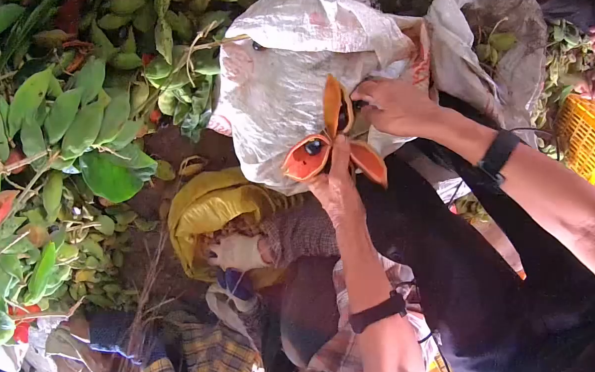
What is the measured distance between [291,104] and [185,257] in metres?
0.620

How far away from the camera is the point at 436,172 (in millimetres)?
583

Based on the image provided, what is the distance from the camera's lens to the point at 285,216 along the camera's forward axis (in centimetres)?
65.7

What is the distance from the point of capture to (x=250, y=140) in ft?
1.540

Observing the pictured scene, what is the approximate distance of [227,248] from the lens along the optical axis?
69.2 cm

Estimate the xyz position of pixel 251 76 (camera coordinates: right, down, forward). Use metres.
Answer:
(-0.077, -0.174, 0.466)

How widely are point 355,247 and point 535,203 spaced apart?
0.218 m

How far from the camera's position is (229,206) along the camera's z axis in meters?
0.654

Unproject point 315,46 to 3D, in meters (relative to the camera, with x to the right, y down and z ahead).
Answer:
(0.020, -0.199, 0.403)

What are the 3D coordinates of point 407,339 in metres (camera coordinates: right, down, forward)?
(0.125, 0.179, 0.308)

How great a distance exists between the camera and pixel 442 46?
1.228 ft

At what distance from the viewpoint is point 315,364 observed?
46.4cm

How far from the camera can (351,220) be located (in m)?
0.369

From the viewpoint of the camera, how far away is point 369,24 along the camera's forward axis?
1.187 ft
